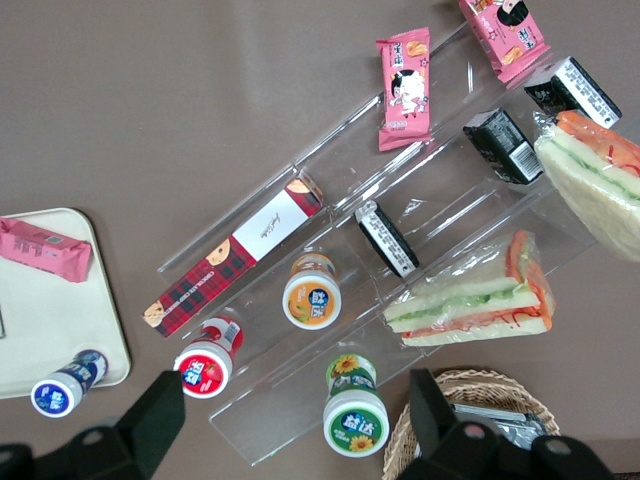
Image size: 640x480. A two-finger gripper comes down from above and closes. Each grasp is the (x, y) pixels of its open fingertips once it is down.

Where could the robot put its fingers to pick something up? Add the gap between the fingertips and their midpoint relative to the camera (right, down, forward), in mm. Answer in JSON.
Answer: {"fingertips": [[372, 94], [431, 90]], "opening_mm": 68, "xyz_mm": [89, -170, 440]}

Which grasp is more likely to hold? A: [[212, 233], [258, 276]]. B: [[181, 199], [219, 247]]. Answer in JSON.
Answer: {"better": "A", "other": "finger_hits_object"}

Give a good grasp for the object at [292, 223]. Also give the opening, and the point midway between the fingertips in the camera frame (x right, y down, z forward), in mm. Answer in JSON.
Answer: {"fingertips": [[216, 234], [254, 275]], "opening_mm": 63, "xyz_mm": [-102, 16, 443]}

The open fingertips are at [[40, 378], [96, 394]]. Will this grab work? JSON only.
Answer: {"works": true}

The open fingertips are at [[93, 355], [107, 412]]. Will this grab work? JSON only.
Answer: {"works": false, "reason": "misses"}

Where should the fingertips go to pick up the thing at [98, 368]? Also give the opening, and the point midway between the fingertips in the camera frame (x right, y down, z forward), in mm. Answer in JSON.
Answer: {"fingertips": [[46, 366], [88, 404]], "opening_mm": 75, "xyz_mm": [-347, 196, 516]}

